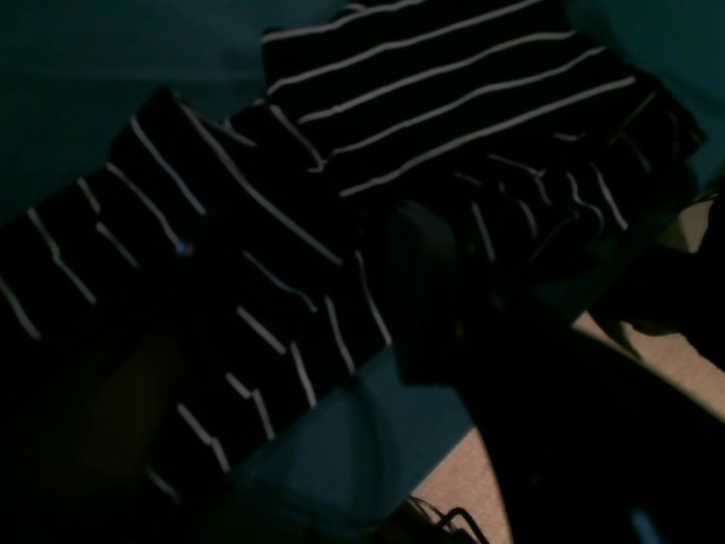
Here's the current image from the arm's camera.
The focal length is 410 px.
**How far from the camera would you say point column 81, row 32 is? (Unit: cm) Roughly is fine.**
The depth is 25cm.

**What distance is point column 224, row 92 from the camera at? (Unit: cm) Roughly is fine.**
Close to 26cm.

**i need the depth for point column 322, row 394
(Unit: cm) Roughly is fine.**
Close to 21cm.

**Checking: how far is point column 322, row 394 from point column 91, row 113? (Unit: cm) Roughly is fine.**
I'd say 22cm.

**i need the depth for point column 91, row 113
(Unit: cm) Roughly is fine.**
Estimated at 24cm.

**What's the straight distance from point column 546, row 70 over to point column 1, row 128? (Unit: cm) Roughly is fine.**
About 34cm apart.

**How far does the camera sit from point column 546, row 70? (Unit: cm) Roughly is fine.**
I'd say 28cm.

